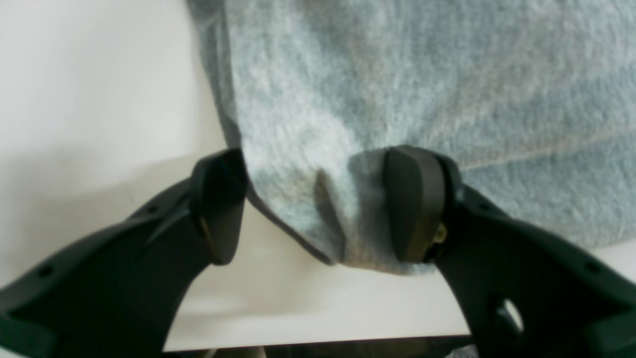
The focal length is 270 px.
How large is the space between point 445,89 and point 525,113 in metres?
0.033

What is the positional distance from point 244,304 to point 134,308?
8.6 cm

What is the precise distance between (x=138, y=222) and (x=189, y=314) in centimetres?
11.3

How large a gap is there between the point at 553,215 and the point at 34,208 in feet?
0.856

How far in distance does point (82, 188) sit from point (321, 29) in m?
0.146

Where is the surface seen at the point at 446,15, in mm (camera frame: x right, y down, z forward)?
(45, -60, 97)

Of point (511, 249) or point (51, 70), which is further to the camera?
point (51, 70)

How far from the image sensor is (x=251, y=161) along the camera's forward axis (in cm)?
9.9

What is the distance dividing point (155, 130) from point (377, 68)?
104mm

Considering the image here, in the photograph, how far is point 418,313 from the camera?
12.8 centimetres

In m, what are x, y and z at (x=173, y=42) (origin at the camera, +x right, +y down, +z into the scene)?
(-0.064, -0.060, 0.114)

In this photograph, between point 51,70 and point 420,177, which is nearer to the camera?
point 420,177

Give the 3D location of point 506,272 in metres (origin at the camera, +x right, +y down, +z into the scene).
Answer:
(0.044, 0.022, 0.064)

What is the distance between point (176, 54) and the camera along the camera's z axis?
0.379ft

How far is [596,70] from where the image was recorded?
0.096 m

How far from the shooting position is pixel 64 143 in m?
0.137

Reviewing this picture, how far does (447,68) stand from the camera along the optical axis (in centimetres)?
10.3

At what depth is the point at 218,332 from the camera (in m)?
0.151

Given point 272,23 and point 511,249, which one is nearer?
point 511,249

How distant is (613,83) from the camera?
0.317 feet

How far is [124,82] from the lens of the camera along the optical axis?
0.404 ft
